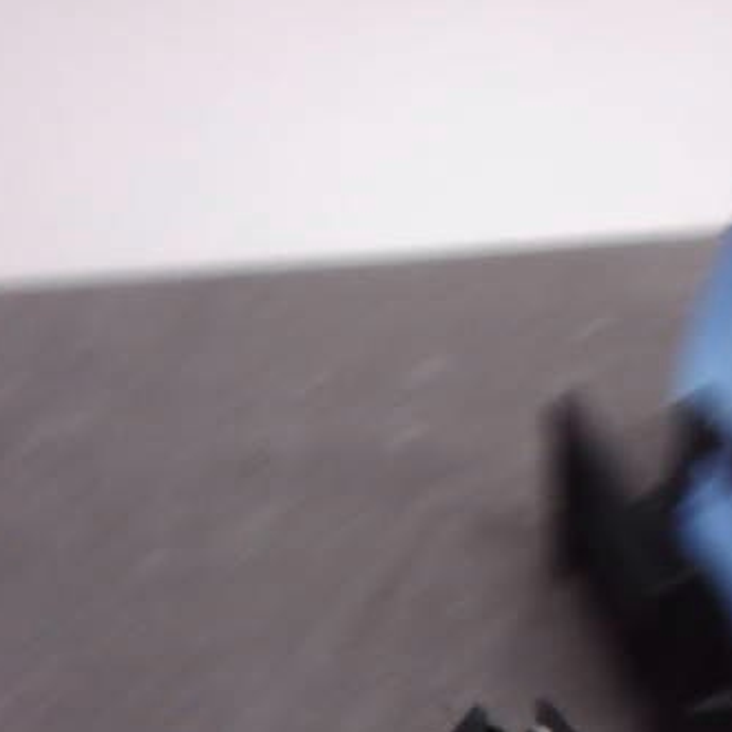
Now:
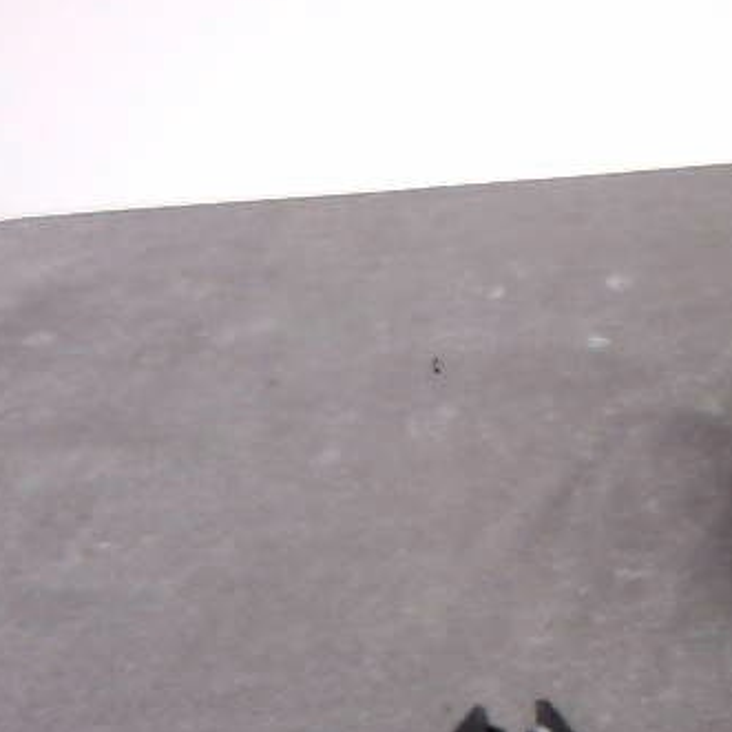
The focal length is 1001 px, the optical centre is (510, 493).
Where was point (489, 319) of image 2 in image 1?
[304, 413]
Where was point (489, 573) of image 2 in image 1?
[318, 679]
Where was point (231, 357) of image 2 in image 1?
[44, 458]
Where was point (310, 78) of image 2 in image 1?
[111, 163]
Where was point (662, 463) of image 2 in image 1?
[470, 559]
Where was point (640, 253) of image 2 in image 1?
[442, 342]
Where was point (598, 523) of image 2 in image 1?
[415, 622]
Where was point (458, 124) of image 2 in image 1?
[263, 209]
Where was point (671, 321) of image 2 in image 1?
[473, 415]
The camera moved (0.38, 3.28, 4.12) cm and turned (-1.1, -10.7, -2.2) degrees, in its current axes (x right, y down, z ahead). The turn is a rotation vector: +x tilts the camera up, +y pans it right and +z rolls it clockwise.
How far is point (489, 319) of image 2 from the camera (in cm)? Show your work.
Match in image 1: (304, 413)
Lens distortion: small
Corrected for the turn = (304, 413) rotated by (1.1, 10.7, 2.2) degrees = (497, 391)
Parallax in y = 391 - 319 = 72 px
Pixels from centre = 391 - 493 = -102 px
Depth = (focal length × move down - pixels from centre × move ahead) / parallax = (1001 × 3.28 - (-102) × 4.12) / 72 = (3283.28 - (-420.24)) / 72 = 3703.52 / 72 = 51.4 cm
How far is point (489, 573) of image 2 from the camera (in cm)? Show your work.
Match in image 1: (318, 679)
Lens distortion: small
Corrected for the turn = (318, 679) rotated by (1.1, 10.7, 2.2) degrees = (501, 652)
Parallax in y = 652 - 573 = 79 px
Pixels from centre = 652 - 493 = 159 px
Depth = (focal length × move down - pixels from centre × move ahead) / parallax = (1001 × 3.28 - 159 × 4.12) / 79 = (3283.28 - 655.08) / 79 = 2628.2 / 79 = 33.3 cm
